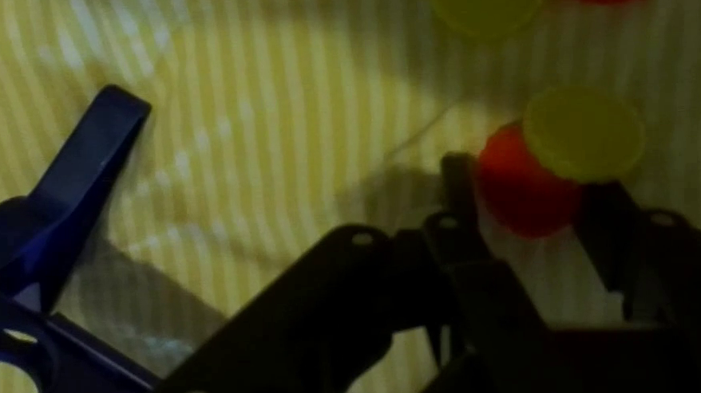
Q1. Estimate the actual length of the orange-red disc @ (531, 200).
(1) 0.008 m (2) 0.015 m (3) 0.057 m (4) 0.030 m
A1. (4)

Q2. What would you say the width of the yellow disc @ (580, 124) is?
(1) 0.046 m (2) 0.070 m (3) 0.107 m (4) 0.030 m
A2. (4)

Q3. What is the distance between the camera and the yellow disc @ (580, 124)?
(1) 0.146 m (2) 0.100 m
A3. (1)

